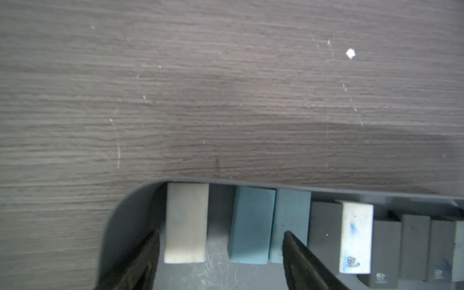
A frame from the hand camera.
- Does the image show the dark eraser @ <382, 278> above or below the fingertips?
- The dark eraser @ <382, 278> appears below the fingertips in the image.
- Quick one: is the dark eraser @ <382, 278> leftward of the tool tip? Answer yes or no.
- no
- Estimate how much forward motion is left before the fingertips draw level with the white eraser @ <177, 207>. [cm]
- Roughly 0.8 cm.
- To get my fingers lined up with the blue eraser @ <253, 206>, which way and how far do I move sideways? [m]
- Roughly 0.018 m to the right for the blue eraser @ <253, 206>.
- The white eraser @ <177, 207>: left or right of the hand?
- Left.
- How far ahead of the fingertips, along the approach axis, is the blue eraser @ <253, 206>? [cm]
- Close to 1.4 cm.
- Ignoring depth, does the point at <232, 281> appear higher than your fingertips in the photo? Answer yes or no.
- No.
